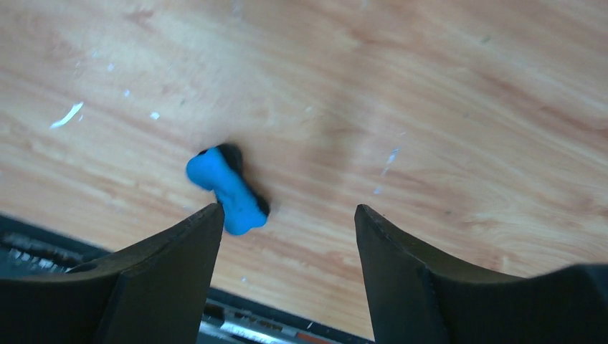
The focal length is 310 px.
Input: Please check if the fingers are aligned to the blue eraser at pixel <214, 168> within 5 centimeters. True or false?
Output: false
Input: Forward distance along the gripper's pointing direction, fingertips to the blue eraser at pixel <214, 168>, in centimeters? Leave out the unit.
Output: 6.4
